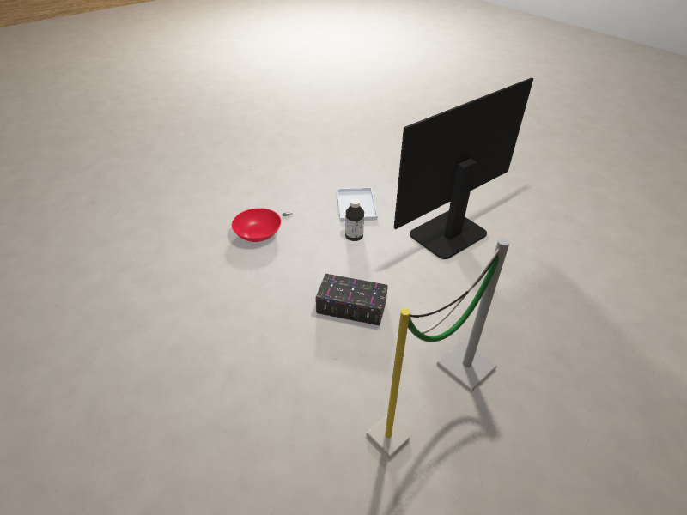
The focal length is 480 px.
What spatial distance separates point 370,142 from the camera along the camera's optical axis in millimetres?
2051

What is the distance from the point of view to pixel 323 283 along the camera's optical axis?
4.362 feet

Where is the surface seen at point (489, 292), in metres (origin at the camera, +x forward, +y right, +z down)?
(1.010, 0.306, 0.073)

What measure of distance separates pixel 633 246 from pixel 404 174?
2.798ft

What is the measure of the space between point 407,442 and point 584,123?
5.931 feet

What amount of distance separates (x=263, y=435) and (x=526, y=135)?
5.609 feet

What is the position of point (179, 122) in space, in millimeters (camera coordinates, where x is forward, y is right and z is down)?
(2180, -741, -613)

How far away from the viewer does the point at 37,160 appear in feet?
6.314

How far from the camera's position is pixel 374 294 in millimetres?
1299

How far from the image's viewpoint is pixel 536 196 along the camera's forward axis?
1761 mm

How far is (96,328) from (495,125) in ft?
4.125

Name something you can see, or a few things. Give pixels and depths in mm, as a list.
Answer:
- box (351,299): 1287 mm
- tray (364,198): 1740 mm
- bottle (354,221): 1512 mm
- bowl (256,224): 1620 mm

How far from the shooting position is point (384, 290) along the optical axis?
131.2 cm

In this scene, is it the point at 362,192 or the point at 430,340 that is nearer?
the point at 430,340

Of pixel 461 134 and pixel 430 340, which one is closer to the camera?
pixel 430 340

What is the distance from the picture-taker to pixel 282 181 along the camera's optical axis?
182.6 cm

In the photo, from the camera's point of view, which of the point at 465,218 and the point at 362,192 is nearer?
the point at 465,218

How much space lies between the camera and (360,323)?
1311mm
